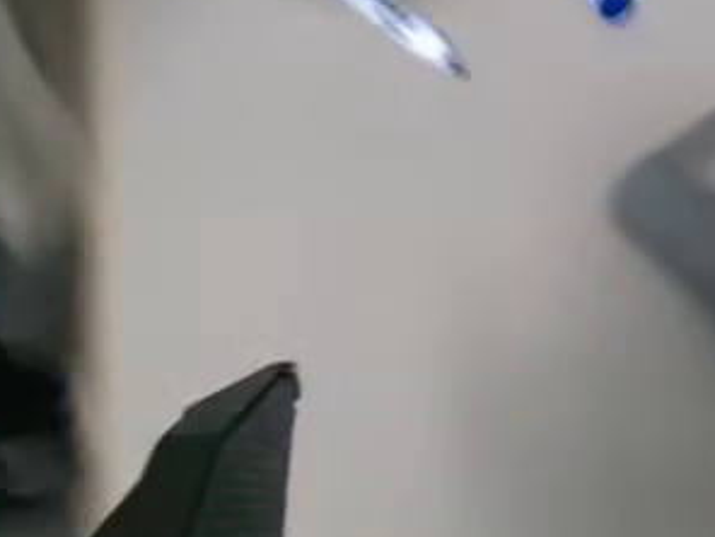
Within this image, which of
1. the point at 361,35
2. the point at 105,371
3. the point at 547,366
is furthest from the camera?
the point at 361,35

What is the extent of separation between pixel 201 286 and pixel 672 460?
0.178m

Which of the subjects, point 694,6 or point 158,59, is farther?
point 158,59

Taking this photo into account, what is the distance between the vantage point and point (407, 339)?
315mm

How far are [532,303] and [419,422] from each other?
5.4 cm

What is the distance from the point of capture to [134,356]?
345 millimetres

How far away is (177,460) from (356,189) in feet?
0.852

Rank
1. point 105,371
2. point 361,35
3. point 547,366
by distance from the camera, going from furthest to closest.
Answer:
point 361,35 → point 105,371 → point 547,366

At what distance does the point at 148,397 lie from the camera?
33.3 centimetres

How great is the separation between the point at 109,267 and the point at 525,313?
0.527ft

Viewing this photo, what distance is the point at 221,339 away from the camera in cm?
33.8

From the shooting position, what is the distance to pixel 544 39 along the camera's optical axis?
0.374 meters

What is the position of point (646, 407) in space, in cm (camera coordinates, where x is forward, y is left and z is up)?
(27.5, -8.6, -4.2)

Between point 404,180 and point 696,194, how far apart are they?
113 mm

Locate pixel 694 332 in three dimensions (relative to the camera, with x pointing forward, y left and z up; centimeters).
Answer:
(28.4, -10.4, -2.0)

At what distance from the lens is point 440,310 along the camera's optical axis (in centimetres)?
31.7

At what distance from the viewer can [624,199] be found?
0.967 ft

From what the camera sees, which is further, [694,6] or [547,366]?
[694,6]

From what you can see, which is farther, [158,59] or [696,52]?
[158,59]

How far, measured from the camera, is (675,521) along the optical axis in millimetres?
254

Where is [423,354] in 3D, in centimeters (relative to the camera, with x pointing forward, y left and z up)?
(30.9, -2.2, -2.8)

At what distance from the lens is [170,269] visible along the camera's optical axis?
1.190ft
